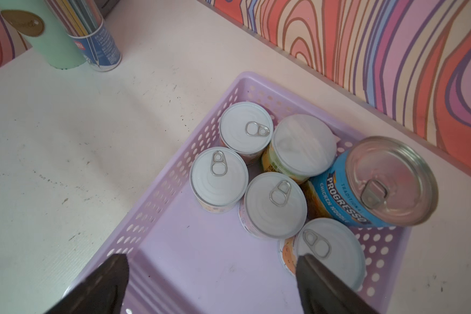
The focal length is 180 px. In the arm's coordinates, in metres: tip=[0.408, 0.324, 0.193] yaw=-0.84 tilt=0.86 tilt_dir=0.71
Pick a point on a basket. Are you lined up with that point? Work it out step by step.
Basket: at (158, 196)
Going straight down, the gripper lands at: (213, 250)
Offset right in the picture ≈ -0.071 m
Offset up in the picture ≈ 0.060 m
Picture right, in the arm's axes = (cos(yaw), sin(yaw)) = (cos(-0.84), sin(-0.84)) = (0.667, -0.745)
Picture up, in the arm's axes = (-sin(yaw), cos(yaw)) = (0.745, 0.667)
Move = offset right × picture right + offset up × picture up = -0.071 × (0.667, -0.745) + 0.060 × (0.745, 0.667) = (-0.003, 0.093) m
Goal = tip + move = (0.408, 0.324) + (-0.003, 0.093) = (0.405, 0.417) m
Length of the move = √((-0.003)² + 0.093²) = 0.093 m
Lined up (within 0.02 m)? 0.093 ≥ 0.02, so no
